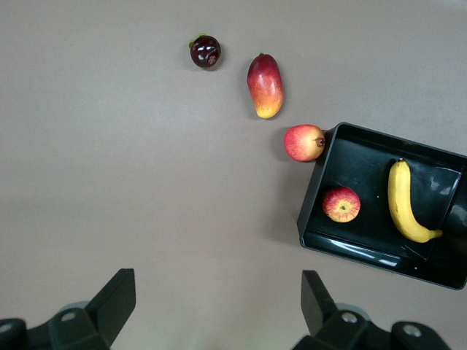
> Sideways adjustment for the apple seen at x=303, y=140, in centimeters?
right by 13.8 centimeters
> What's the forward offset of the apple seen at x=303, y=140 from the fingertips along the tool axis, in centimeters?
38.0 centimeters
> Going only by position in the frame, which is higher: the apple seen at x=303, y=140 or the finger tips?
the apple seen at x=303, y=140
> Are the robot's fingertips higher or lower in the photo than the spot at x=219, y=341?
higher
